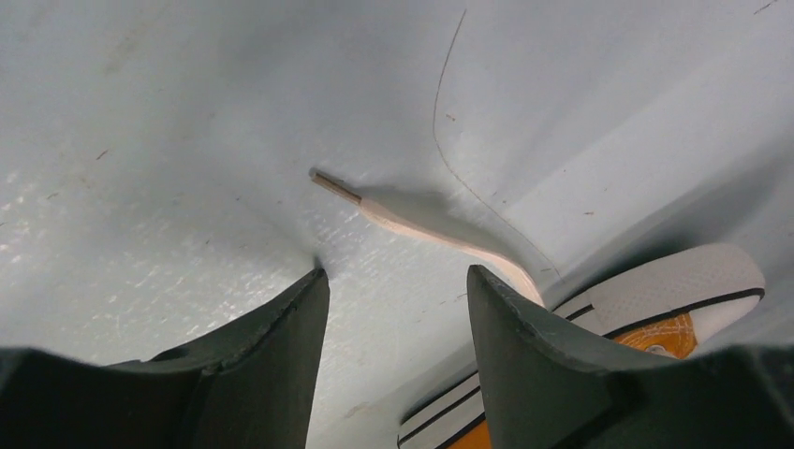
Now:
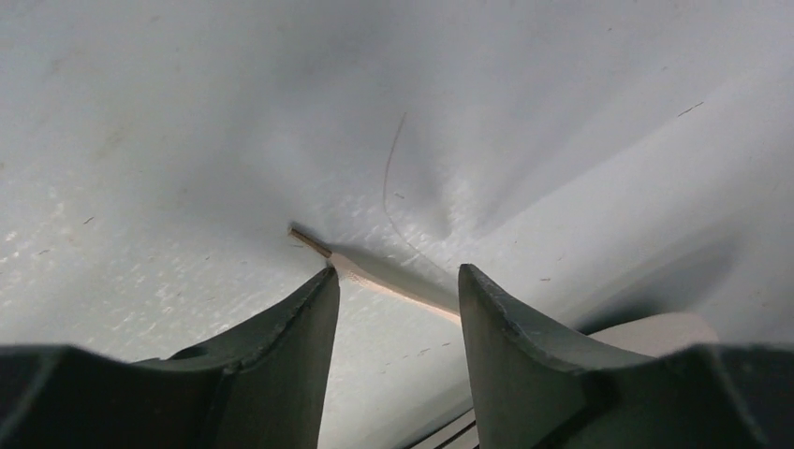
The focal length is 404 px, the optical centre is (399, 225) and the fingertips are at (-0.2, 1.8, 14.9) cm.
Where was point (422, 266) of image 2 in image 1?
[467, 201]
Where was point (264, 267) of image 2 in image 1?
[299, 208]
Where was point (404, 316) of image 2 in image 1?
[443, 259]
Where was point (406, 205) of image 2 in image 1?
[457, 128]
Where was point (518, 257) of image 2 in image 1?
[565, 189]
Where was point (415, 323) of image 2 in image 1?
[454, 266]
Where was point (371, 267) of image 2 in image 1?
[407, 212]
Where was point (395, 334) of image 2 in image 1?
[433, 279]
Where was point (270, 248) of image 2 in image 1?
[302, 189]
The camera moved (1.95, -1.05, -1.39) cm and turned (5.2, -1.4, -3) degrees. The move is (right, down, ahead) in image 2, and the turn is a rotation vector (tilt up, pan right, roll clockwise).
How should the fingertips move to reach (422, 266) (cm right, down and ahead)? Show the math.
In image 1: (467, 201)
Lens distortion: small
With the camera's turn undone = (467, 201) rotated by (-5.2, 1.4, 3) degrees = (477, 242)
Parallax in x = 477 - 422 = 55 px
Pixels from centre = 477 - 399 = 78 px
Depth = (focal length * move right - pixels from centre * move ahead) / parallax = (404 * 1.95 - 78 * (-1.39)) / 55 = (787.8 - (-108.42)) / 55 = 896.22 / 55 = 16.3 cm
Right of the camera = (x - centre x) * depth / focal length = (422 - 399) * 16.3 / 404 = 0.9 cm
Down from the camera = (y - centre y) * depth / focal length = (266 - 225) * 16.3 / 404 = 1.7 cm
From the fingertips = (right, down, depth) - fingertips = (0.9, 1.7, 16.3) - (-0.2, 1.8, 14.9) = (1.1, -0.1, 1.4) cm
Between the fingers? maybe
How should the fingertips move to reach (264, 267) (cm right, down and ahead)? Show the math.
In image 1: (299, 208)
Lens distortion: small
With the camera's turn undone = (299, 208) rotated by (-5.2, 1.4, 3) degrees = (310, 240)
Parallax in x = 310 - 264 = 46 px
Pixels from centre = 310 - 399 = -89 px
Depth = (focal length * move right - pixels from centre * move ahead) / parallax = (404 * 1.95 - (-89) * (-1.39)) / 46 = (787.8 - 123.71) / 46 = 664.09 / 46 = 14.4 cm
Right of the camera = (x - centre x) * depth / focal length = (264 - 399) * 14.4 / 404 = -4.8 cm
Down from the camera = (y - centre y) * depth / focal length = (267 - 225) * 14.4 / 404 = 1.5 cm
From the fingertips = (right, down, depth) - fingertips = (-4.8, 1.5, 14.4) - (-0.2, 1.8, 14.9) = (-4.6, -0.3, -0.5) cm
Between the fingers? maybe
